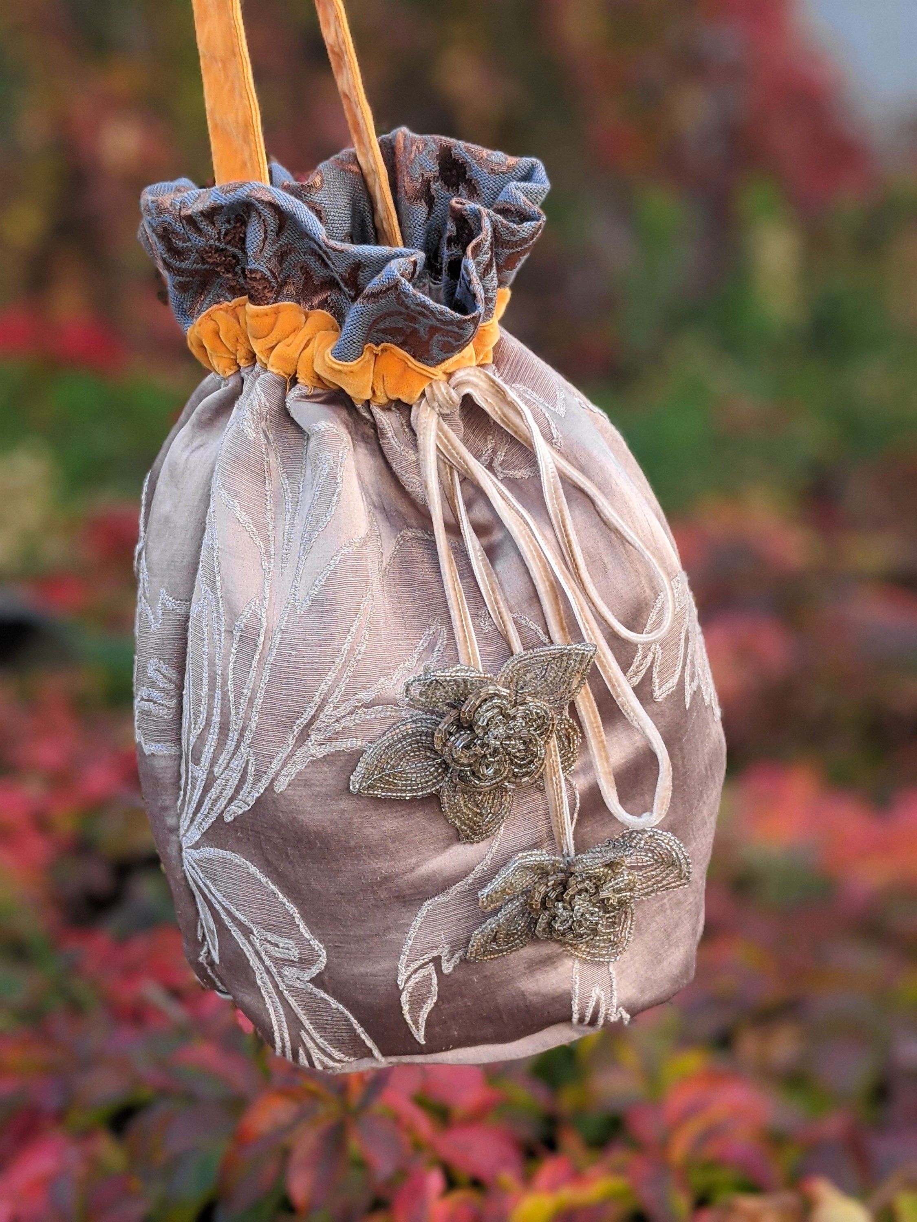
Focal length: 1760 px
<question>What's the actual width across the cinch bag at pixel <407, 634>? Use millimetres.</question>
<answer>174 mm.</answer>
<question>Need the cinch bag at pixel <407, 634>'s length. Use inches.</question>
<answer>11.2 in.</answer>
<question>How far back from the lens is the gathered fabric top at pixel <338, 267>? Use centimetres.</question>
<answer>52.6 cm.</answer>
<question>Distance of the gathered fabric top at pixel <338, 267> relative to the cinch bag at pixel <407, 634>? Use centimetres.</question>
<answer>11.3 cm.</answer>
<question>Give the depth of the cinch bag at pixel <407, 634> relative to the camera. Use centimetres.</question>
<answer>53.7 cm.</answer>
